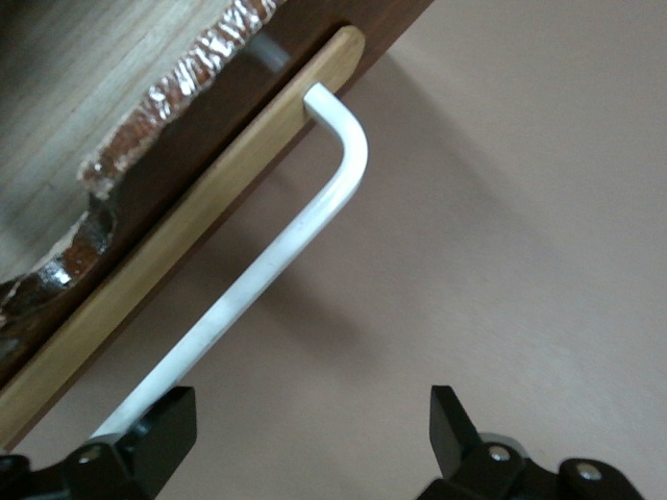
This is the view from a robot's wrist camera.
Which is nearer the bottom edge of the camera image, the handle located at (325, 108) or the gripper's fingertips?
the gripper's fingertips
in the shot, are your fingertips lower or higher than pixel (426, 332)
lower
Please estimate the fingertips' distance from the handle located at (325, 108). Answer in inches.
about 4.5 inches
